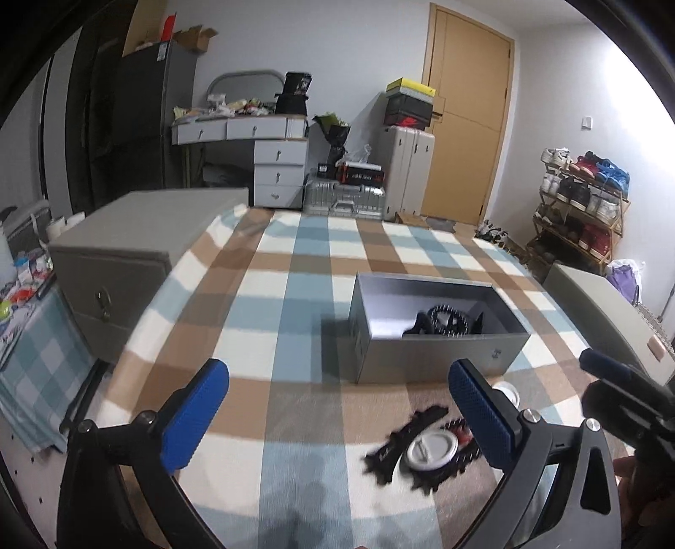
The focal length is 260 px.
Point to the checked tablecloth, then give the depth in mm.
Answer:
[295, 296], 332 mm

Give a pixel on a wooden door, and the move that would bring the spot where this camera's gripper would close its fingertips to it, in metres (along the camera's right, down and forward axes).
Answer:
[468,106], offset (1.150, -1.643, 1.522)

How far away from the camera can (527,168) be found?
1.644m

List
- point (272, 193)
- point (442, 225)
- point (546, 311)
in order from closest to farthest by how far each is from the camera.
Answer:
point (546, 311), point (272, 193), point (442, 225)

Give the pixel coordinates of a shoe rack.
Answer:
(582, 203)

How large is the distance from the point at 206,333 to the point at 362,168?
4.432 ft

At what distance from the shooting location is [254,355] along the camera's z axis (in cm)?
24.3

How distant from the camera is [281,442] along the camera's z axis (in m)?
0.173

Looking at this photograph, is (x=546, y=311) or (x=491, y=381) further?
(x=546, y=311)

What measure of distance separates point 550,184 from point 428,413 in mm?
1768

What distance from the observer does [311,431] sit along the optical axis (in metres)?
0.185

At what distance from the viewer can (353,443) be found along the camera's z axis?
7.09 inches

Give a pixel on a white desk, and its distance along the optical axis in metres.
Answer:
[270, 144], 1.420 metres

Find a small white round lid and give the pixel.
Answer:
[508,391]

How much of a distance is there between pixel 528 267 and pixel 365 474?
74.84 inches

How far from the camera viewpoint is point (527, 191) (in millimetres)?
1676

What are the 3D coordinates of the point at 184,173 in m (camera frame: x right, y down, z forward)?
(-1.163, -0.871, 1.569)

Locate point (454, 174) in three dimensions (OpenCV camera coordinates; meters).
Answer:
(1.062, -1.041, 2.036)

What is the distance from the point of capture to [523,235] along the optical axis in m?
1.792

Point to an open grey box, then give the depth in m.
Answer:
[439,359], 0.216 m

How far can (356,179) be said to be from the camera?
1392 mm

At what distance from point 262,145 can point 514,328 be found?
1.657 m
